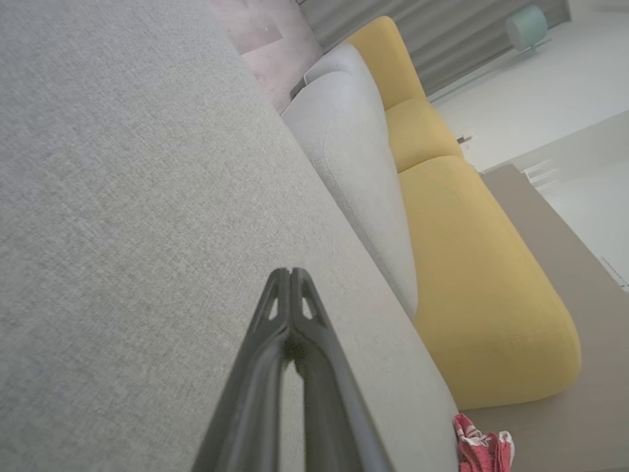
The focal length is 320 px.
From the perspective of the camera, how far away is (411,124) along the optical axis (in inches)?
87.70

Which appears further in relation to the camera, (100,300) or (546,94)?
(546,94)

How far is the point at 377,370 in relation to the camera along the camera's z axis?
0.33 metres

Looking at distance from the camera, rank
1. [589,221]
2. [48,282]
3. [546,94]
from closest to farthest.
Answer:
[48,282], [589,221], [546,94]

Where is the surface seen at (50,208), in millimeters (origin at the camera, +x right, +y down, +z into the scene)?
(-109, -12, 122)

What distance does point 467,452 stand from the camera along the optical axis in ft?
1.69

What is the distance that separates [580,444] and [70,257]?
113.4 cm

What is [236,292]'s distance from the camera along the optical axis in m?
0.20

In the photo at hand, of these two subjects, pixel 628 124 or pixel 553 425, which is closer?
pixel 553 425

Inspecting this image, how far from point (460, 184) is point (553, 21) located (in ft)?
10.15

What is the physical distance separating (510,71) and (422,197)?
237.0 cm

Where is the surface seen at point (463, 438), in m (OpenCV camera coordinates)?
(0.251, 0.342, 0.535)

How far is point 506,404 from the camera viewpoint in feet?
3.05

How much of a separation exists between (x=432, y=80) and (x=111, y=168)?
4026mm

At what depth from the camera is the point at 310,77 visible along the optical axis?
173.5 cm

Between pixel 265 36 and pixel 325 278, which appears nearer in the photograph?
pixel 325 278

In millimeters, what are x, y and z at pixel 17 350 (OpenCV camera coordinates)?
(-104, 40, 99)

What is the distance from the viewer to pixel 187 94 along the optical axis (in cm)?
23.2

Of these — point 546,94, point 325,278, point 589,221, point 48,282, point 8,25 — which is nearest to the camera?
point 48,282

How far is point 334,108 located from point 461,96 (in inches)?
105.54

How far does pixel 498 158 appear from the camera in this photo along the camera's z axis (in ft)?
6.54

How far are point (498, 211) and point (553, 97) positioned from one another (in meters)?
1.61

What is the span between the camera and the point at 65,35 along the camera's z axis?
15.9 cm
